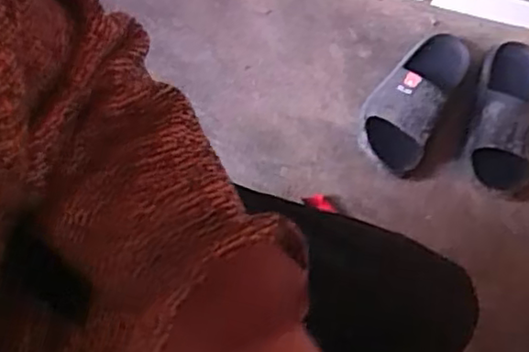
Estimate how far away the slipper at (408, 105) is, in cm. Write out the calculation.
Edge pixels: (451, 34), (382, 167)
True span across the line of sight ≈ 22.7 cm
Span in the image = sqrt((451 - 382)^2 + (167 - 34)^2) = 150 px
Focal length ≈ 640 px
Distance from the camera = focal length * true span / span in the image = 640 * 22.7 / 150 = 96.9 cm
